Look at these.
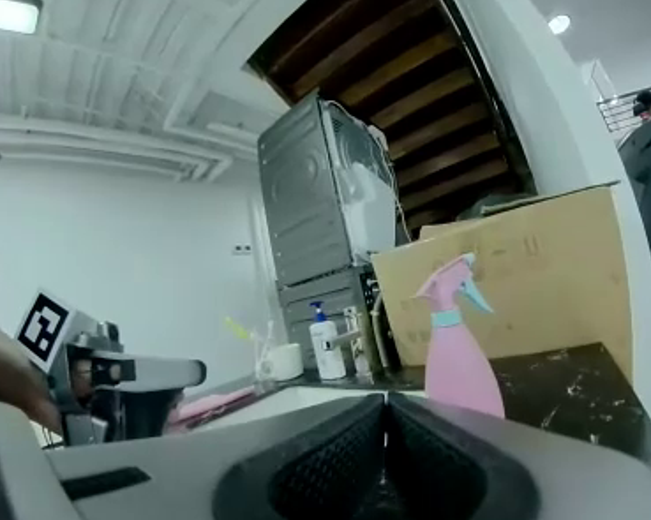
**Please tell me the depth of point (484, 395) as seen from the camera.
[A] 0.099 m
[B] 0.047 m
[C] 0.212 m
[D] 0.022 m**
C

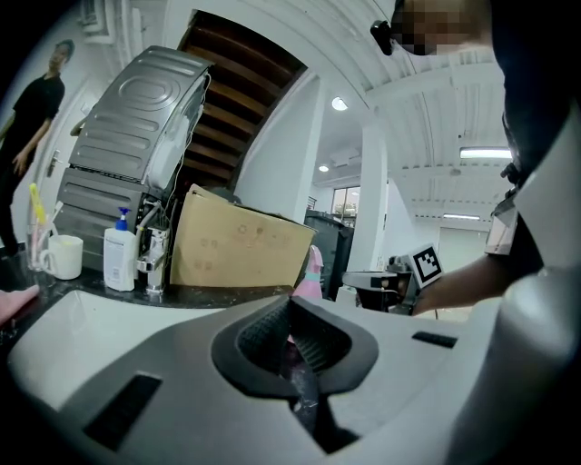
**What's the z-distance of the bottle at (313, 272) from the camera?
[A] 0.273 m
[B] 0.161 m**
A

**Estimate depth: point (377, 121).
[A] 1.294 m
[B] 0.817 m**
A

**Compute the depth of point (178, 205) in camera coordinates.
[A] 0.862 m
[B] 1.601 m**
B

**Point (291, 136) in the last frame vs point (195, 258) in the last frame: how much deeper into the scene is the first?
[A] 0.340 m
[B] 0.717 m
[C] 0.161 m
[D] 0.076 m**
B

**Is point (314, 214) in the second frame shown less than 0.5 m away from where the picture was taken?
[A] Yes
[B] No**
B

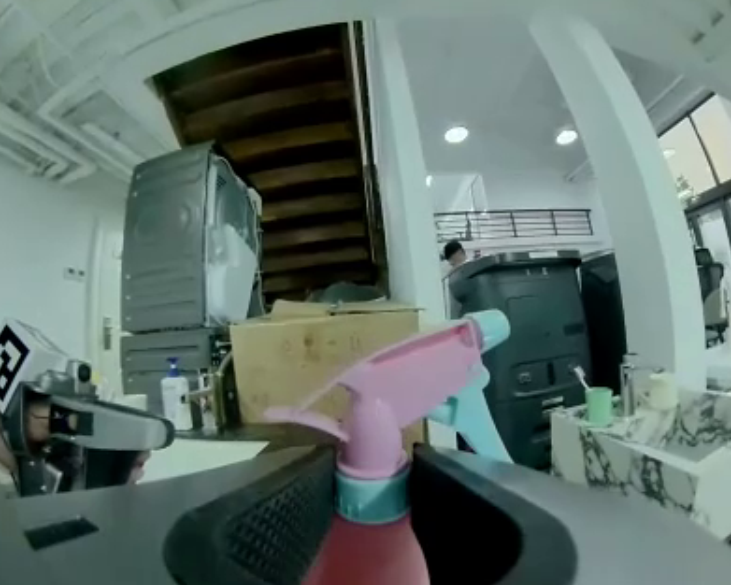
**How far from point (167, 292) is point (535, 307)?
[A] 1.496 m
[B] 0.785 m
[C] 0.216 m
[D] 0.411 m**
A

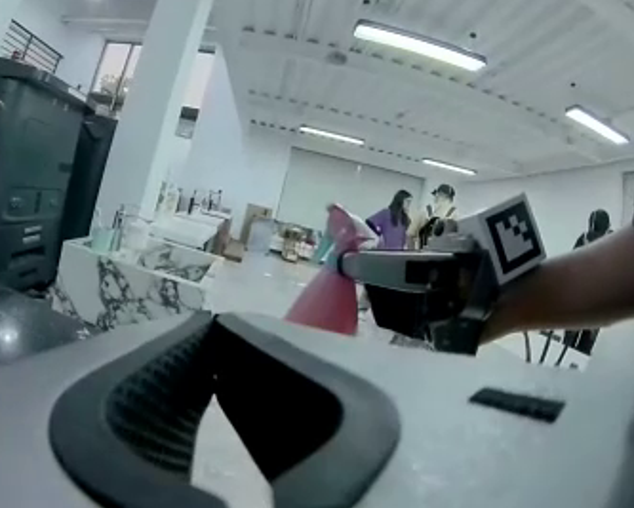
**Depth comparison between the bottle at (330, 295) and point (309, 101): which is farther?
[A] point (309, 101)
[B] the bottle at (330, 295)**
A

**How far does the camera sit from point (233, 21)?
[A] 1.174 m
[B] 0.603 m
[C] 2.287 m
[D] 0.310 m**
C

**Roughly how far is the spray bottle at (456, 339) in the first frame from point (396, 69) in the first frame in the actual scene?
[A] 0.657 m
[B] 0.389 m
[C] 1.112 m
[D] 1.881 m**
D

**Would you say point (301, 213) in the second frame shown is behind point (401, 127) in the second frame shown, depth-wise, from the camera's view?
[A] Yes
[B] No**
B

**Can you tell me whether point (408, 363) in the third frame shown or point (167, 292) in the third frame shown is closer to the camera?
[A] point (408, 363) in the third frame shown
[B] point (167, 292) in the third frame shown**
A

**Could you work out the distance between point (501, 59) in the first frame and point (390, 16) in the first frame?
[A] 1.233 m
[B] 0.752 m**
B

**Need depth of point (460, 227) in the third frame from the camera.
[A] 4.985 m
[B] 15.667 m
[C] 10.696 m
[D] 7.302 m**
A

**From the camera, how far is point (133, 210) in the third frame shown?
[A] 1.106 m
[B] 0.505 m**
A

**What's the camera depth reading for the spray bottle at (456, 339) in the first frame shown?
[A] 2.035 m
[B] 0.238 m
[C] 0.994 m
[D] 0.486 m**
B

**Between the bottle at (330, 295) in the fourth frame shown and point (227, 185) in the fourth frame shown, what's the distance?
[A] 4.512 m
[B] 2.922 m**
A

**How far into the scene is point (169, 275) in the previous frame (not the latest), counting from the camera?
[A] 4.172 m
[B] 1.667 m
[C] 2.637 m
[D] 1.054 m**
D

